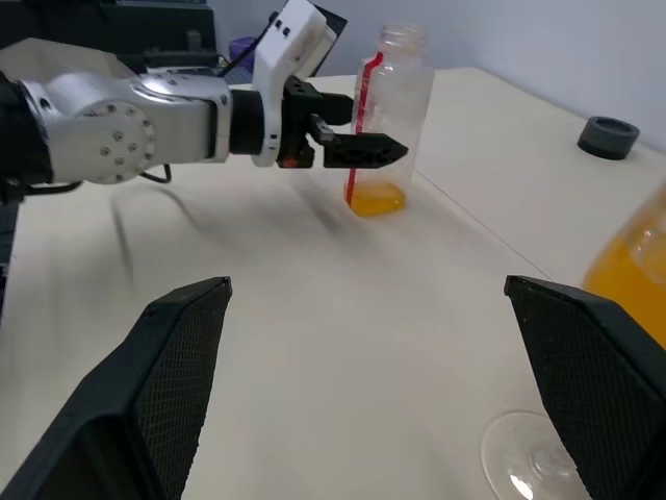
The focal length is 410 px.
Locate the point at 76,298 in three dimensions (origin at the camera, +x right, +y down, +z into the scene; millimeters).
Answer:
(-171, 32, 278)

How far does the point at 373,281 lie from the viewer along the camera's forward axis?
316mm

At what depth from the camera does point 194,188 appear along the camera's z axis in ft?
1.29

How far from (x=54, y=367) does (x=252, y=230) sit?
0.558 ft

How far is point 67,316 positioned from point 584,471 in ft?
0.95

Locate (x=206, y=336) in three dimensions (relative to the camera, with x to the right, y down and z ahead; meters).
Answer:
(-0.025, 0.018, 0.085)

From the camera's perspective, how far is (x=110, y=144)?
25.8cm

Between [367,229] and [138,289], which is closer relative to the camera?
[138,289]

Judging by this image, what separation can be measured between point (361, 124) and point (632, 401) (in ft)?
1.03

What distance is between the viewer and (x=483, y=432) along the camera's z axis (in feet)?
0.76

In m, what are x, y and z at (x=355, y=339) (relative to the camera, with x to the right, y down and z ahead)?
(0.019, 0.058, 0.273)

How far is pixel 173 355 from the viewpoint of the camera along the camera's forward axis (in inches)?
2.68

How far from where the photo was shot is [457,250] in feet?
1.17

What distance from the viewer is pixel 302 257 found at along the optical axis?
0.33 meters

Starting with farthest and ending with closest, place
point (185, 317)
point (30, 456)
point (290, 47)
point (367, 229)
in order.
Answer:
point (367, 229) > point (290, 47) > point (185, 317) > point (30, 456)

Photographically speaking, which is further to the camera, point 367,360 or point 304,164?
point 304,164

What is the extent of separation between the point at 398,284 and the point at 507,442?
0.13 metres

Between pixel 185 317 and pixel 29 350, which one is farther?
pixel 29 350

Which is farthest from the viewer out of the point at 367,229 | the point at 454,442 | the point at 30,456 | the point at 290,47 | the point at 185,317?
the point at 367,229

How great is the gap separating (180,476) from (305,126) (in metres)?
0.29

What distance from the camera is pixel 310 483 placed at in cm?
20.0

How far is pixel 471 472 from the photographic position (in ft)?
0.70
